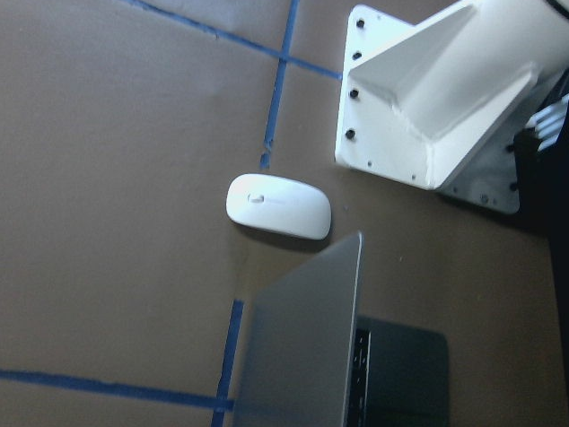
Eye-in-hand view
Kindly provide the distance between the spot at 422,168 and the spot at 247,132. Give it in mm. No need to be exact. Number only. 211
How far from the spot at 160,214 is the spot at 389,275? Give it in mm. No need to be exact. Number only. 247
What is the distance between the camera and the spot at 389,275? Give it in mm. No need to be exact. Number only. 451
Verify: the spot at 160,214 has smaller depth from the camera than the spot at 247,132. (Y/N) Y
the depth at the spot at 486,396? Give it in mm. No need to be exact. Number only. 436
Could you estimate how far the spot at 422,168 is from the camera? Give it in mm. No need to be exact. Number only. 497
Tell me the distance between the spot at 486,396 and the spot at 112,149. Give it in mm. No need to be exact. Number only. 457
